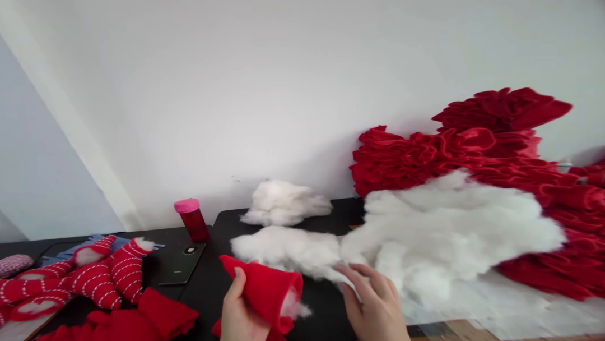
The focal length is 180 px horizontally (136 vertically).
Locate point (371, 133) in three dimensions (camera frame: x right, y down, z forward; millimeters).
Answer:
(229, -170, 720)

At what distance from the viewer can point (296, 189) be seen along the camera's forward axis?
23.78 inches

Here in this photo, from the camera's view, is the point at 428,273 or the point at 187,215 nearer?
the point at 428,273

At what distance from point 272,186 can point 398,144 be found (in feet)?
1.29

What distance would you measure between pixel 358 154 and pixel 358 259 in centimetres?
48.8

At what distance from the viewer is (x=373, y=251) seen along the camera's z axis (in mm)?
417

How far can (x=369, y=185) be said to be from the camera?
699 millimetres

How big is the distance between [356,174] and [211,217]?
648mm

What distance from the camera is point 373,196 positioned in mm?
552

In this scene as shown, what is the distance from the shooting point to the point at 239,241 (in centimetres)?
44.6

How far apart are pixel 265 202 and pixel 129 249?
431 millimetres

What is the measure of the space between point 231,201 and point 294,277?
22.99 inches

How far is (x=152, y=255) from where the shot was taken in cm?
44.3

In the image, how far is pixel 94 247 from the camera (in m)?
0.37

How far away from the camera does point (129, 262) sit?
338 millimetres

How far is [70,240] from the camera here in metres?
0.46

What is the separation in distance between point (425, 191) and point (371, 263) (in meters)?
0.25

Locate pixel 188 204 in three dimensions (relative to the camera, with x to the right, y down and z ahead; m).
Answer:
(-0.348, 0.139, 0.471)

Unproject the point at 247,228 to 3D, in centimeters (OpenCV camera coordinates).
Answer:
(-20.1, 28.7, 60.3)
